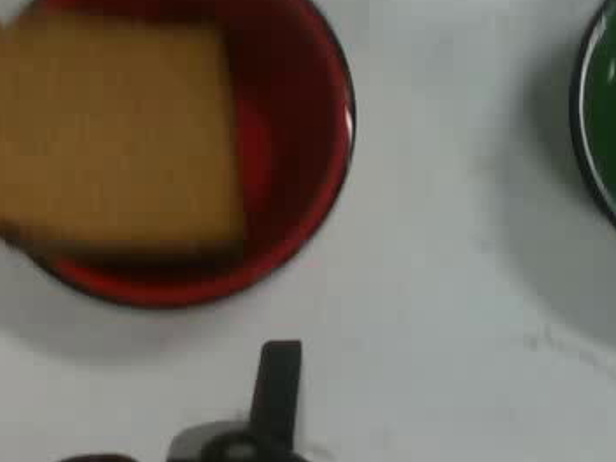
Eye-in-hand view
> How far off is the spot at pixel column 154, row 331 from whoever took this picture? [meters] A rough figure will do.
about 0.47 m
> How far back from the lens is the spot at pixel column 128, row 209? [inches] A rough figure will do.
about 16 in
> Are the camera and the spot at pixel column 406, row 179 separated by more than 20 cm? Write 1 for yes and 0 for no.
1
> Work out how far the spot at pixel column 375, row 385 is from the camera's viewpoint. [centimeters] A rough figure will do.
about 46 cm
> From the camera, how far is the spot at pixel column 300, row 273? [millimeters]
about 468 mm
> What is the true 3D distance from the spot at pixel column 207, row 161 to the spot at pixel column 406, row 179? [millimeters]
about 95 mm
